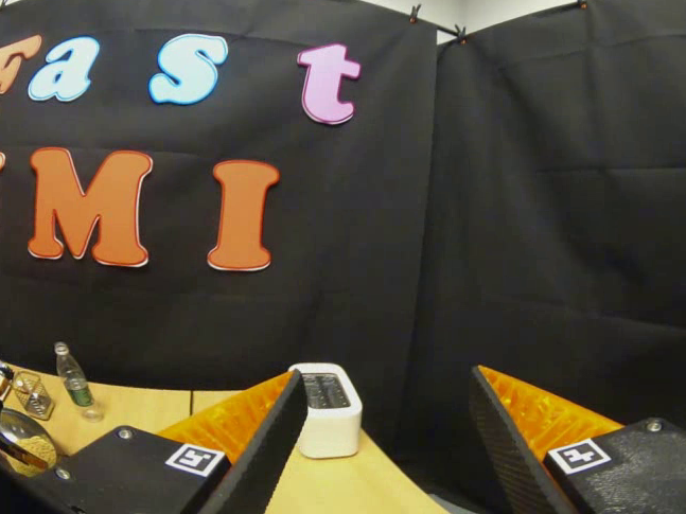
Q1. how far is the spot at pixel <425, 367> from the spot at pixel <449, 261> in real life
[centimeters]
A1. 42.5 centimeters

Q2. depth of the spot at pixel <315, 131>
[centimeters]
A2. 81.4 centimeters

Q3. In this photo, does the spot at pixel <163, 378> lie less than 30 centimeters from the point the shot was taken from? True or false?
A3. False

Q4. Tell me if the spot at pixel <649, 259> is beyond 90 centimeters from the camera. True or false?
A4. False

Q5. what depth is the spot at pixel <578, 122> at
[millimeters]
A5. 557 millimeters

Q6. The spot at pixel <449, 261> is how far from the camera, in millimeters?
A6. 968 millimeters

